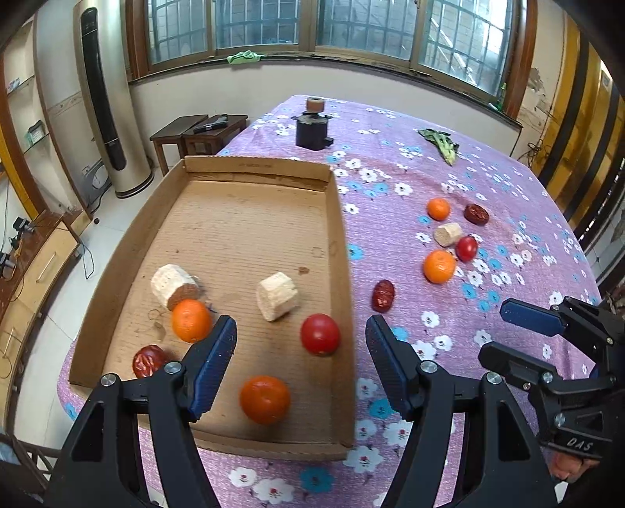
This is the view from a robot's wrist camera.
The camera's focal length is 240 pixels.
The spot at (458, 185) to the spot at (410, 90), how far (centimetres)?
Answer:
~103.7 centimetres
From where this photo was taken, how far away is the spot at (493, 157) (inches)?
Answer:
~20.5 inches
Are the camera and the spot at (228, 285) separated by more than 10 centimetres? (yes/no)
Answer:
yes
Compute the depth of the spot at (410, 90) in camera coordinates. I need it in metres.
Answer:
~0.986 metres
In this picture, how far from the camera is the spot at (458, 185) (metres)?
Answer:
~0.367 metres
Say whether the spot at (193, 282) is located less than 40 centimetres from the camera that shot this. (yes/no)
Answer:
yes
